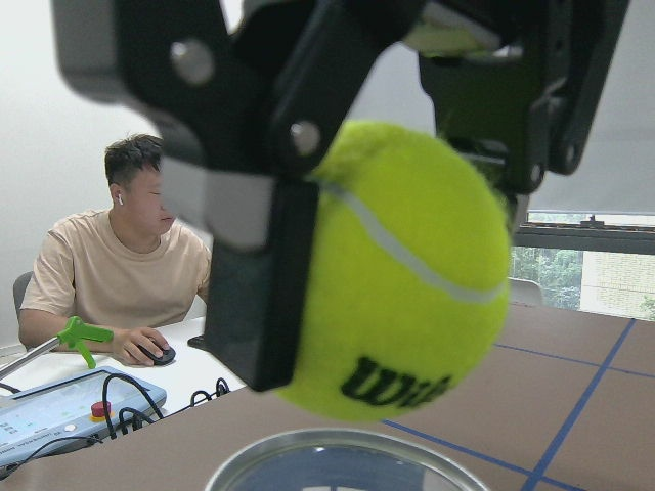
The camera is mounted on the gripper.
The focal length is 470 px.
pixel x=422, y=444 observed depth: 545 millimeters
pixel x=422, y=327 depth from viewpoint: 87 millimeters
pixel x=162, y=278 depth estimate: 1357 millimeters
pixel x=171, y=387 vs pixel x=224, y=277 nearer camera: pixel x=224, y=277
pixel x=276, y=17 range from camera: 66 millimeters
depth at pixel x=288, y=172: 71 millimeters
